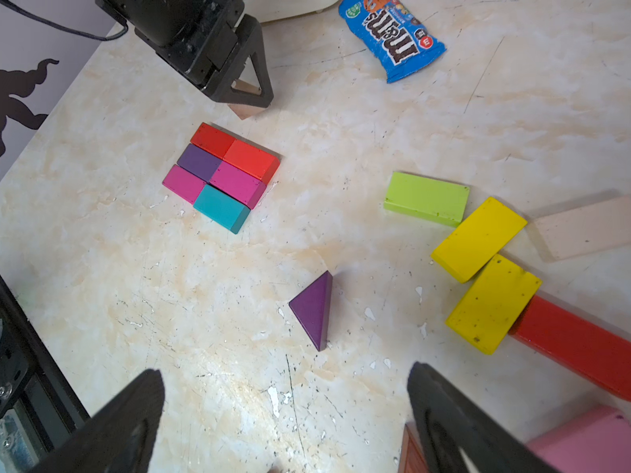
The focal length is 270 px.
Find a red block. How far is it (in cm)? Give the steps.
Position in the image: (594, 352)
Endpoints: (572, 370), (594, 325)
Size in the image = √((594 - 572)² + (370 - 325)²) = 50 px
Actual size ≈ 3.0 cm
Depth = focal length · actual size / size in the image = 270 · 3.0 / 50 = 16.2 cm
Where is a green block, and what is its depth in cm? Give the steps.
Position in the image: (422, 197)
Endpoints: (421, 217), (431, 179)
Size in the image = √((431 - 421)² + (217 - 179)²) = 39 px
Actual size ≈ 3.2 cm
Depth = focal length · actual size / size in the image = 270 · 3.2 / 39 = 22.2 cm
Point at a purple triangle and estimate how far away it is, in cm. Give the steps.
Position in the image: (311, 304)
Endpoints: (290, 307), (329, 311)
Size in the image = √((329 - 290)² + (311 - 307)²) = 39 px
Actual size ≈ 3.1 cm
Depth = focal length · actual size / size in the image = 270 · 3.1 / 39 = 21.5 cm
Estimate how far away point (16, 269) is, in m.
0.389
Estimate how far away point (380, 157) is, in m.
0.263
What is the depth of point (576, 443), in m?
0.155
